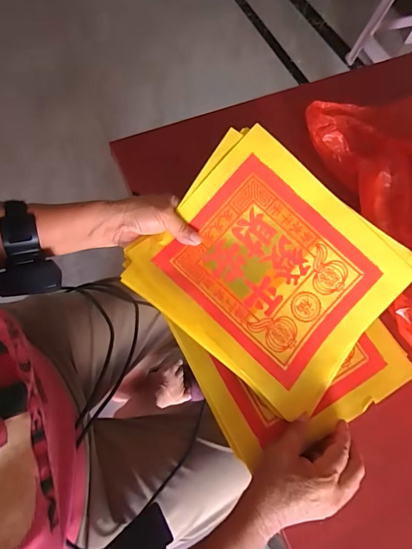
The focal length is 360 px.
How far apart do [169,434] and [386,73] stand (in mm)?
690

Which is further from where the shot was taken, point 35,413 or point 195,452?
point 195,452

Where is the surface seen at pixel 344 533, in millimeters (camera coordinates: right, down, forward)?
(139, 260, 396)

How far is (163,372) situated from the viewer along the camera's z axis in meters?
0.863

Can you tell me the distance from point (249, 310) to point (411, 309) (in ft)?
0.624

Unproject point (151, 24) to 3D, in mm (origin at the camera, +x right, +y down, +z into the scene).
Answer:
(-317, -1464, 2025)

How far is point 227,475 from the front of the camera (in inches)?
18.27

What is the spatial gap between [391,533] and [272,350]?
20.8cm

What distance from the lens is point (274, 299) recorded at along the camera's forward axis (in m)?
0.442

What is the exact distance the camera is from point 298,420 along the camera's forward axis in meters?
0.406

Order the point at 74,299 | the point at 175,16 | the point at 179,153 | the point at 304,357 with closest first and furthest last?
the point at 304,357
the point at 74,299
the point at 179,153
the point at 175,16

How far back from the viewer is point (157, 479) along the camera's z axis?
17.85 inches

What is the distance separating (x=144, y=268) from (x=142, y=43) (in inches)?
90.08

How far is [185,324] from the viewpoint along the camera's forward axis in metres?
0.405

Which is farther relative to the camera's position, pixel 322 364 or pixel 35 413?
pixel 322 364

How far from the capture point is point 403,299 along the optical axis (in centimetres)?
44.7

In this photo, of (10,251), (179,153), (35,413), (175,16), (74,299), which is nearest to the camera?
(35,413)

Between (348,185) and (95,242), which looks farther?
(348,185)

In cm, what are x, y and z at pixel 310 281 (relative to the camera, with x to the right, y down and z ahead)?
(12.3, 0.8, 44.4)

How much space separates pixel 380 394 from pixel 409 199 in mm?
262

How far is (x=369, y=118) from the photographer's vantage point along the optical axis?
0.578 meters

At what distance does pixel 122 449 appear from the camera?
48.8 centimetres

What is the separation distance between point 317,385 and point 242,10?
1.714m
